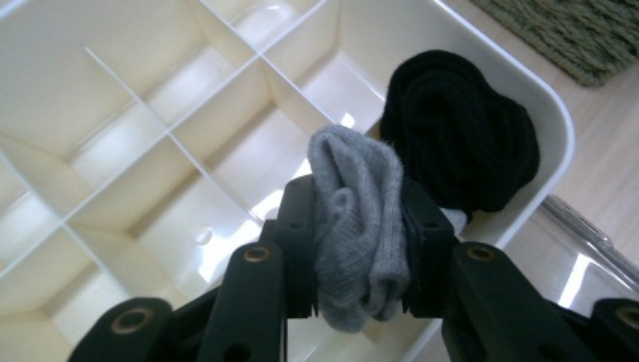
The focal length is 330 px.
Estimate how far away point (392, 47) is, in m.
0.174
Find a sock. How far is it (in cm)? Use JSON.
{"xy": [458, 130], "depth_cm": 11.3}
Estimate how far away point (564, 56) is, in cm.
20.8
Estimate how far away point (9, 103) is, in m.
0.149
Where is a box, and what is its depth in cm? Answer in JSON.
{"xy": [169, 95], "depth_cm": 20.1}
